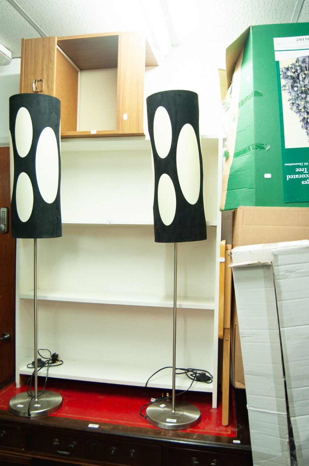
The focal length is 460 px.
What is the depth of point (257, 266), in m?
1.77
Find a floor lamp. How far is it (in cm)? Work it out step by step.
Position in the image: (176, 209)
Endpoints: (176, 92), (176, 428)
Size in the image = 428 - 92 = 336 px
Real size ≈ 144.3 cm
Depth = focal length · real size / size in the image = 460 · 144.3 / 336 = 197.6 cm
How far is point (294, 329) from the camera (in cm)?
174.0
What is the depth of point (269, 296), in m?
1.76
